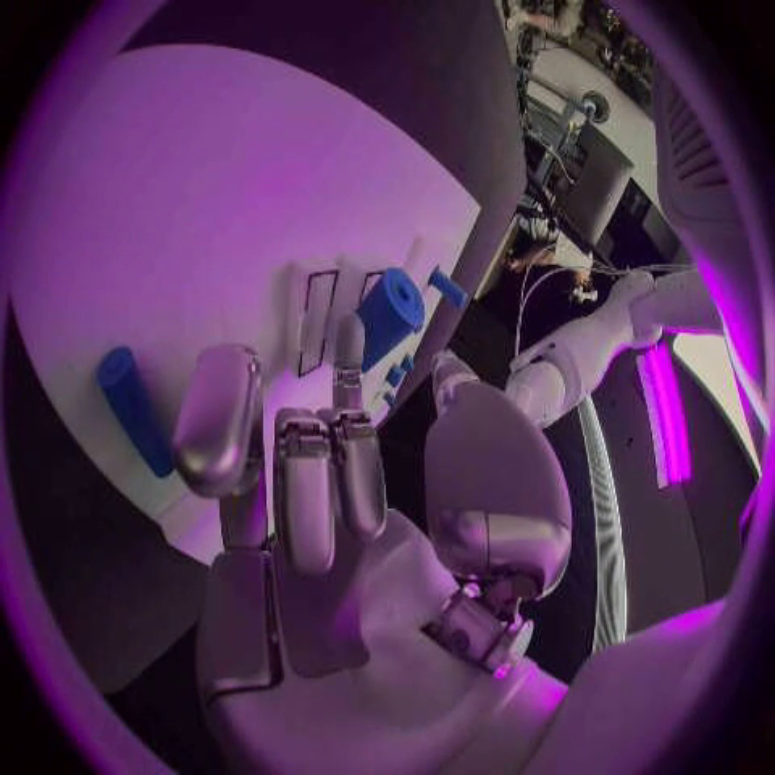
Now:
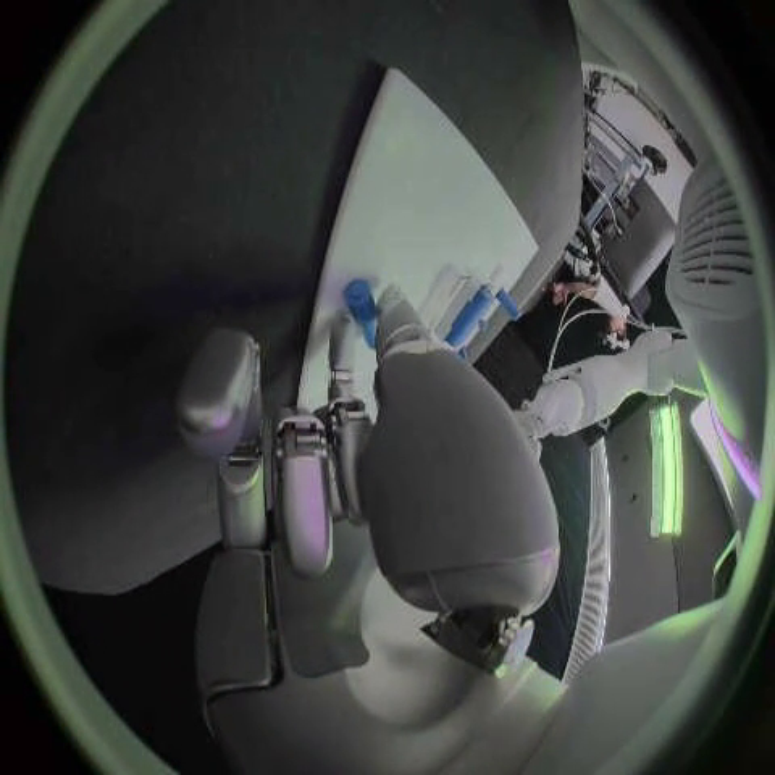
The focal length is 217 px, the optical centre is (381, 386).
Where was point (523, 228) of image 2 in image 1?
[445, 179]
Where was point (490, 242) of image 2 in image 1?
[380, 207]
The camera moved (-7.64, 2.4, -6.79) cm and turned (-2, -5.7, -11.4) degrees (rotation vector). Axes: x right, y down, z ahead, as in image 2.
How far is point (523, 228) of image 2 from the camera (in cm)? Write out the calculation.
In image 1: (445, 179)
Lens distortion: too large to triangulate
Depth by eye ≈ 20.1 cm
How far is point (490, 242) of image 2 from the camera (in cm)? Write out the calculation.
In image 1: (380, 207)
Lens distortion: too large to triangulate
Depth by eye ≈ 17.6 cm
